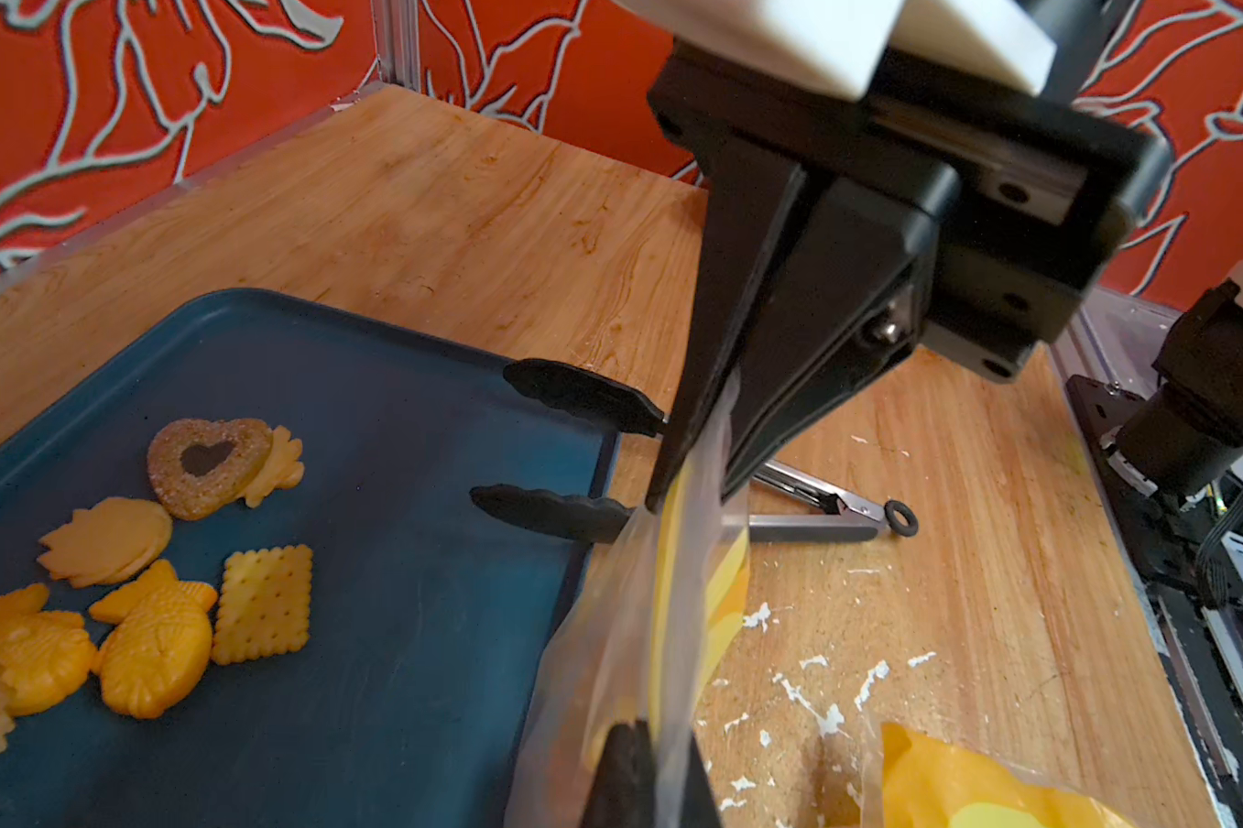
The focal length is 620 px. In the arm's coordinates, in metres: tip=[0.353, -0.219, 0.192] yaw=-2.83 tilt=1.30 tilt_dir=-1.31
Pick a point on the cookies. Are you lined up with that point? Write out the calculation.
Cookies: pixel (151, 617)
Where the gripper would land if it went straight down: (661, 754)
Error right in the picture ≈ -0.175 m
Error up in the picture ≈ 0.090 m
Picture right, in the arm's axes = (cos(yaw), sin(yaw)) = (cos(-2.83), sin(-2.83)) = (-0.952, -0.307)
Picture up, in the arm's axes = (-sin(yaw), cos(yaw)) = (0.307, -0.952)
Move = error right · picture right + error up · picture up = -0.175 · (-0.952, -0.307) + 0.090 · (0.307, -0.952) = (0.194, -0.032) m
New position = tip + move = (0.353, -0.219) + (0.194, -0.032) = (0.547, -0.251) m
Length of the move = √(0.194² + (-0.032)²) = 0.197 m
Lined up (within 0.02 m)? 0.197 ≥ 0.02, so no
